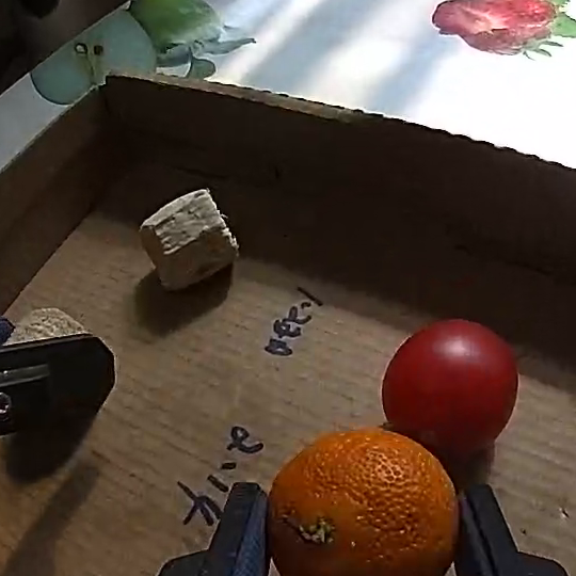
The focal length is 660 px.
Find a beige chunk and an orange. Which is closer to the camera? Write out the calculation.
Beige chunk: at (185, 237), depth ≈ 17.7 cm
Orange: at (363, 507), depth ≈ 10.4 cm
Comparison: 10.4 < 17.7
Answer: orange
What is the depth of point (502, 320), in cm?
17.3
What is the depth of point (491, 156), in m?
0.16
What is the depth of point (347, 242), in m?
0.19
